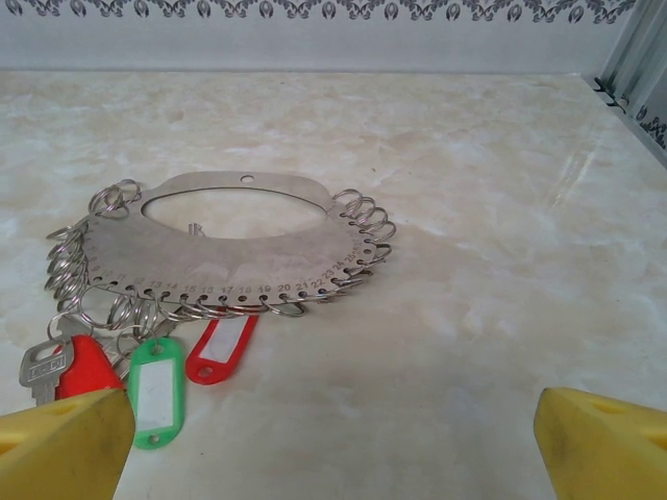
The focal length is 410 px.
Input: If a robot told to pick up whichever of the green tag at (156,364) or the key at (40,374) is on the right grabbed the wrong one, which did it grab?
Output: the key
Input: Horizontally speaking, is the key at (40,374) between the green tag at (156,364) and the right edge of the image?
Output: no
